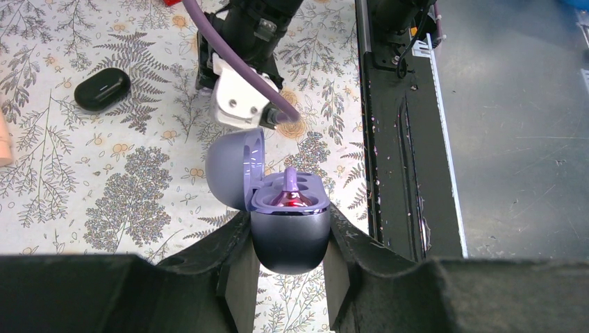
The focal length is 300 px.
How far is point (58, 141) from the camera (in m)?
0.352
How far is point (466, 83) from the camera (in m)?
0.514
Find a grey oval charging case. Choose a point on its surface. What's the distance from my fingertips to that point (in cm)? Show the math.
Where the fingertips would meet: pixel (291, 207), depth ≈ 14.9 cm
Grey oval charging case: pixel (289, 228), depth ≈ 9.3 cm
Forward = object depth − fingertip depth = 9.3 − 14.9 = -5.6 cm
Right of the fingertips ≈ 0.0 cm
Down from the fingertips ≈ 0.0 cm
Straight-line distance = √(forward² + right² + down²) = √((-5.6)² + 0.0² + 0.0²) = 5.6 cm
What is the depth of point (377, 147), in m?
0.438
